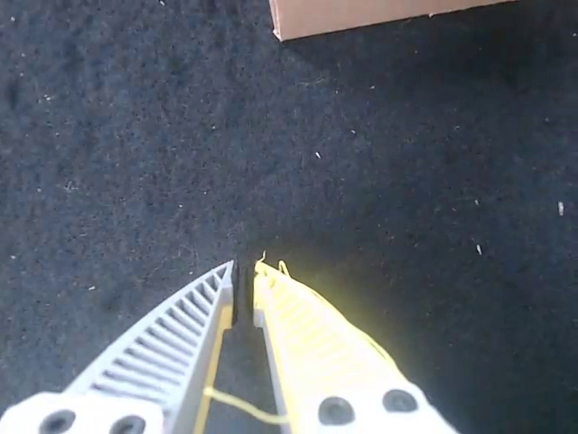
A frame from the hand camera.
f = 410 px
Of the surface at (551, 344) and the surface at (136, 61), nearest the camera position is the surface at (551, 344).
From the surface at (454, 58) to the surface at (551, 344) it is 10.7 centimetres.
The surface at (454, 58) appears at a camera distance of 15.4 centimetres.
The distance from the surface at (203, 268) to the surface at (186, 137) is 5.1 centimetres.
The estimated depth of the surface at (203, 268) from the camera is 15.3 centimetres.
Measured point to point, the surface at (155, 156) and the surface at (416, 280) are 10.8 centimetres apart.
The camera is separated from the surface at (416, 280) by 14.7 centimetres.
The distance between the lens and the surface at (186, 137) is 16.0 centimetres.
